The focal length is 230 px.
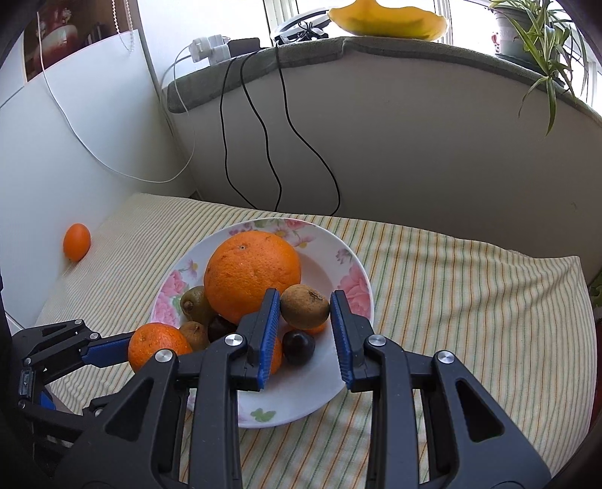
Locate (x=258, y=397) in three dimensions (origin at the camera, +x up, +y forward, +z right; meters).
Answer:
(-0.101, 0.119, -0.028)

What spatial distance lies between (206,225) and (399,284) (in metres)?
0.235

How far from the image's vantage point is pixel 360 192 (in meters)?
0.404

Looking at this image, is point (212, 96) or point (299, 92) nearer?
point (299, 92)

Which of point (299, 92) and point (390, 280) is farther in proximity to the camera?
point (299, 92)

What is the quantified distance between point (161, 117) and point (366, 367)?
63.0 cm

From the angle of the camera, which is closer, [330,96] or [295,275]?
[295,275]

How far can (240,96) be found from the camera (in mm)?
332

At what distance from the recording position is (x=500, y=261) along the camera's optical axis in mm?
161

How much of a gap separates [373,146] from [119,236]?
1.487 feet

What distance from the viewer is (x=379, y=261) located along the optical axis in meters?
0.201

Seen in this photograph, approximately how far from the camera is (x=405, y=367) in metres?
0.060

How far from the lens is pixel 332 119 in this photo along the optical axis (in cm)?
31.9

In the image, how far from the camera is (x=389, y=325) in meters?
0.158

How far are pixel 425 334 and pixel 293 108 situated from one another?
346 millimetres

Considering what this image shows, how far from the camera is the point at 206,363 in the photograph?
0.062 meters

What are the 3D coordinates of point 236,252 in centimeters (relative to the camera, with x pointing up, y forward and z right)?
(-1.0, 14.9, -4.4)

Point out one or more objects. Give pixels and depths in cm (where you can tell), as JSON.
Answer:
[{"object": "brown kiwi", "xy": [306, 306], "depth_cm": 11.3}, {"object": "striped cloth", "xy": [451, 301], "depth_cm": 15.6}, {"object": "lone orange fruit", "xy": [76, 242]}, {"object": "greener kiwi", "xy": [193, 306], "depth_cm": 15.5}]
